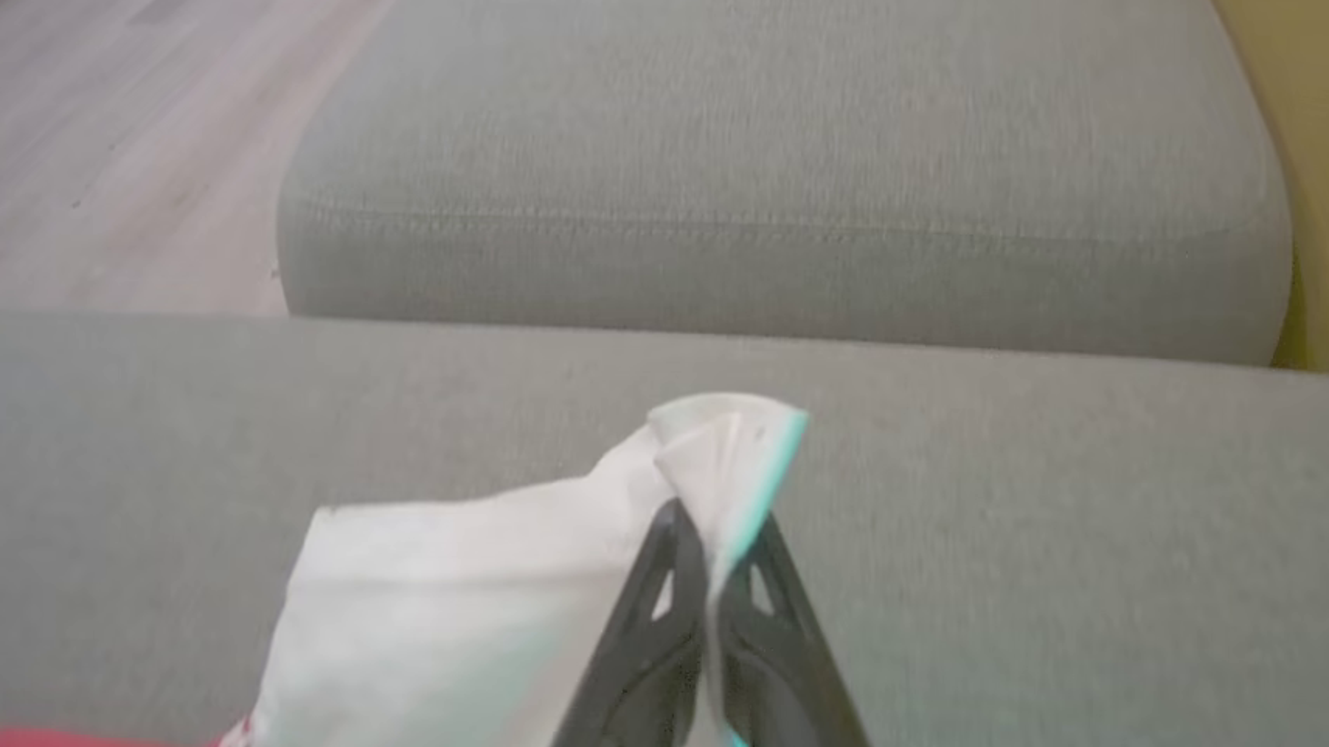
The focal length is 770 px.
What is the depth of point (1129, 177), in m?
0.350
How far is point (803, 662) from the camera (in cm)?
7.7
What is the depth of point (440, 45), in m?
0.444
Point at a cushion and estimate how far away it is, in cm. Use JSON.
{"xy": [801, 87], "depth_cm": 38.5}
